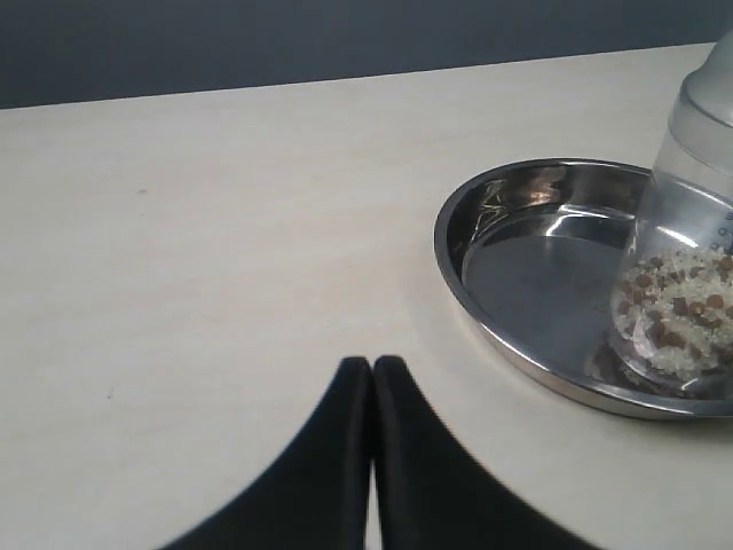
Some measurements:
The shaker bottle at (684, 285) is how far from the camera?
0.289 meters.
Can you tell how far the point at (138, 170) is from the camera?
0.502 meters.
How much more distant from the viewpoint is the point at (203, 245) than the point at (318, 358)?
0.082 meters.
The point at (194, 384) vs the point at (671, 521), which is nearer the lens?
The point at (671, 521).
Taking 0.6 meters as the threshold, is the point at (42, 330) beyond it from the camera?
Nope.
Q: distance between the point at (138, 170) and the shaker bottle at (684, 285)?
0.430 meters.
What's the camera's distance to the point at (328, 308)?
0.370 meters.
